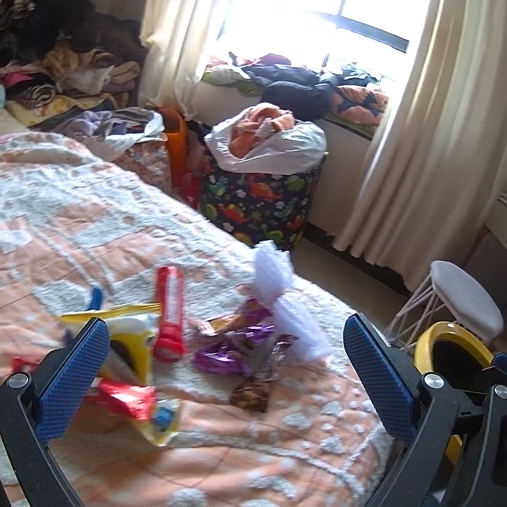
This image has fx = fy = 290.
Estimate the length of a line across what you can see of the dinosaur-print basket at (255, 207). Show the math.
True size ≈ 50.3 cm
Edges: (200, 197), (310, 205)
Apparent size = sqrt((310 - 200)^2 + (205 - 197)^2) = 110 px
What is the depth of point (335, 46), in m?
1.668
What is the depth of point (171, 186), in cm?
156.0
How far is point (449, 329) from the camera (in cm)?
32.7
